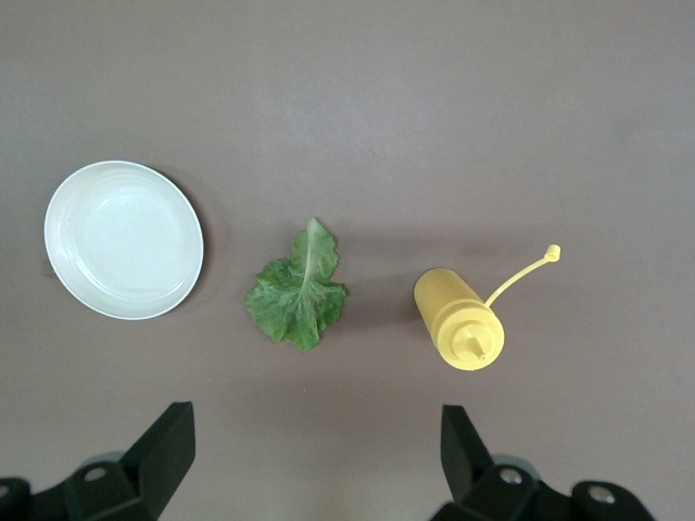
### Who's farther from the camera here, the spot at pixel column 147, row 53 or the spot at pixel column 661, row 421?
spot at pixel column 661, row 421

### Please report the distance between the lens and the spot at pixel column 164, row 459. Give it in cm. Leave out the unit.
12.5

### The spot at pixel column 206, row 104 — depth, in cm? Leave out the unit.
50.3

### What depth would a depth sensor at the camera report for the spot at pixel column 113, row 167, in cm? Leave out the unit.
50.8

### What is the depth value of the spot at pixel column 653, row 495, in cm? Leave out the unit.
59.4

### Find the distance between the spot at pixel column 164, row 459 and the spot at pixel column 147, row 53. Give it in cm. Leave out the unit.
51.4

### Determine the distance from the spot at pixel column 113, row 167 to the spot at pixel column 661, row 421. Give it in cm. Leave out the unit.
79.3

